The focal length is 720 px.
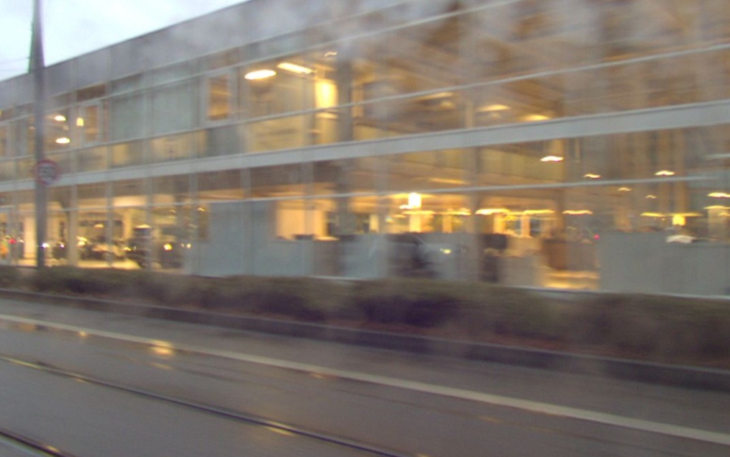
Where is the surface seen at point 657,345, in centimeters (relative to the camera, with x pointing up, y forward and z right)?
(-118, 762, 302)

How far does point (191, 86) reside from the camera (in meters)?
19.6

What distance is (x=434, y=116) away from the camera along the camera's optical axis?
92.8 ft

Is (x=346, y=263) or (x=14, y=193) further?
(x=14, y=193)

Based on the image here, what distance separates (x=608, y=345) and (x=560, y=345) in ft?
1.67

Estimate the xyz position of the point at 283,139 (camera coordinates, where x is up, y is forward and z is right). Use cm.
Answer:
(210, 1734, -198)

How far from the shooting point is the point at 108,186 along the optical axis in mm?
22226

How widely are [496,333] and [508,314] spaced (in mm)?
323

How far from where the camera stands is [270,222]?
18294 mm

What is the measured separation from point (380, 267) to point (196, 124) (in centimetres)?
729

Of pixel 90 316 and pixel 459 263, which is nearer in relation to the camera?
pixel 90 316

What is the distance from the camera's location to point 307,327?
33.5 feet

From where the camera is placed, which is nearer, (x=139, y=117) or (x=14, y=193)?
(x=139, y=117)

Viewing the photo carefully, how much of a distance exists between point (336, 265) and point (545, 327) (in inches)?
342

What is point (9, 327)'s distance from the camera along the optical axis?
1130cm

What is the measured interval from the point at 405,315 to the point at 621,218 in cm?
3275

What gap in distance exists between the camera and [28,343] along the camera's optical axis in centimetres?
979

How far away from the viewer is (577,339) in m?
8.03

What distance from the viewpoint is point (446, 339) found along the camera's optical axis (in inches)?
348

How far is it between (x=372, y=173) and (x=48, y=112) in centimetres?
1526

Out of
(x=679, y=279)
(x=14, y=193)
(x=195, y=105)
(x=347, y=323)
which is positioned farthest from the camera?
(x=14, y=193)

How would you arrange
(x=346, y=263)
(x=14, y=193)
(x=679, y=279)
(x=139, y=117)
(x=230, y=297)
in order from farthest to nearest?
(x=14, y=193) → (x=139, y=117) → (x=346, y=263) → (x=679, y=279) → (x=230, y=297)

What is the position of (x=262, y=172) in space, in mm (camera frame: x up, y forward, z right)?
(1444, 18909, -2734)
